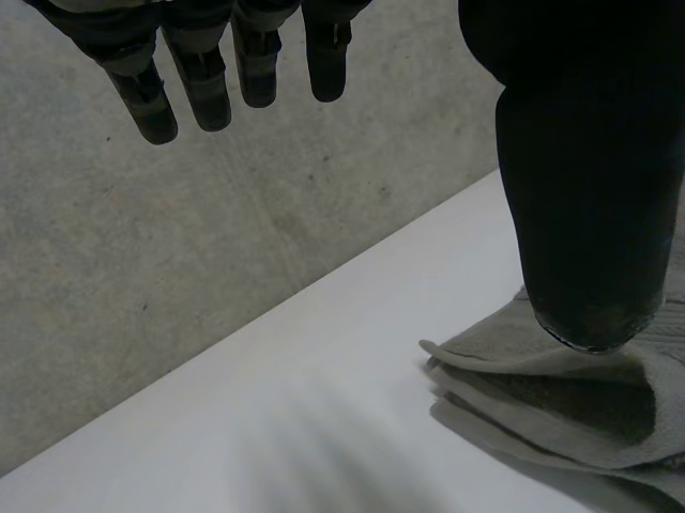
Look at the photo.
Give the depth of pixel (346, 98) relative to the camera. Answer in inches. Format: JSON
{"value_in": 27.0}
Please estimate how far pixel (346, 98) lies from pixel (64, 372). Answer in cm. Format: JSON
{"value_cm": 57.3}
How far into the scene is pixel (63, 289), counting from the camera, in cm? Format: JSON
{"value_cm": 53.9}
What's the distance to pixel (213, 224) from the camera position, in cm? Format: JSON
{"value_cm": 61.5}
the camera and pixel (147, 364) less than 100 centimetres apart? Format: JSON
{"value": true}
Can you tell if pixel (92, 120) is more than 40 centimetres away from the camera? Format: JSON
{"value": true}
